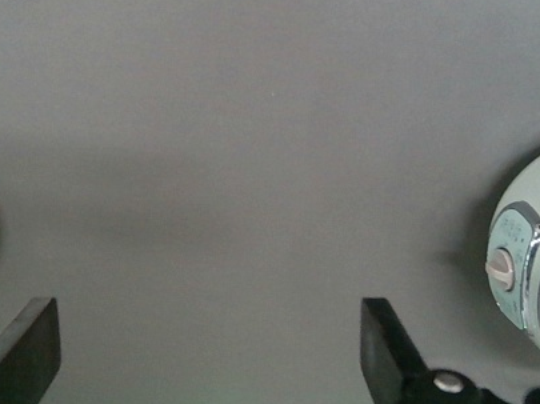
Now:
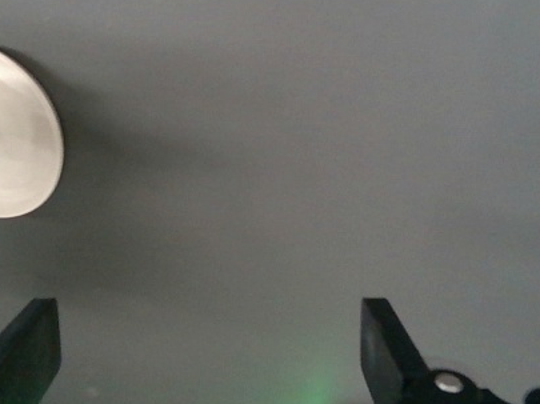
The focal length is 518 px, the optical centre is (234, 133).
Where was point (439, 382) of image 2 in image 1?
on the gripper
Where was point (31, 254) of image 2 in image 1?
out of view
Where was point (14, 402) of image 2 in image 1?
on the gripper
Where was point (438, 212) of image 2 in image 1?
[289, 263]
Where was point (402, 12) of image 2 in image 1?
[241, 108]
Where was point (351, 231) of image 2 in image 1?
[224, 285]
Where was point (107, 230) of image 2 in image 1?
[17, 304]
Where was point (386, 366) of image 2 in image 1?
on the gripper
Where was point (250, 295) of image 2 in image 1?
[146, 353]
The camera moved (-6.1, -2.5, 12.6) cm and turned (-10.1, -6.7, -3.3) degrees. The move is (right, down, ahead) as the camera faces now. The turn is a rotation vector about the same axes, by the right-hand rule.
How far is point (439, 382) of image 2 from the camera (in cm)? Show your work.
In image 1: it moves with the camera, so can't triangulate
Depth by eye ≈ 10.5 cm
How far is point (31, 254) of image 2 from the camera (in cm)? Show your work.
In image 1: out of view, so can't triangulate
Depth by eye ≈ 61.1 cm
